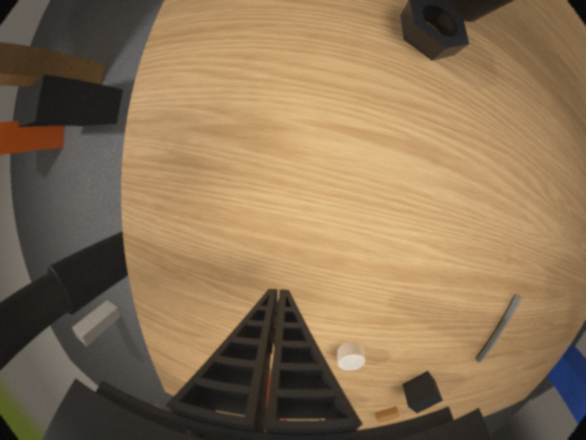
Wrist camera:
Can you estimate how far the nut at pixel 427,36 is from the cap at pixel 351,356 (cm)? 21.6
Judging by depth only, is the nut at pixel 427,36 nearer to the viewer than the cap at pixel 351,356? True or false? True
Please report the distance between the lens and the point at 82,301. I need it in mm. 216
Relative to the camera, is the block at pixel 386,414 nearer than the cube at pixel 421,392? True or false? False
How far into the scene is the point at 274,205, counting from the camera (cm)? 13.0
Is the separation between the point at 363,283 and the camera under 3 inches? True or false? False
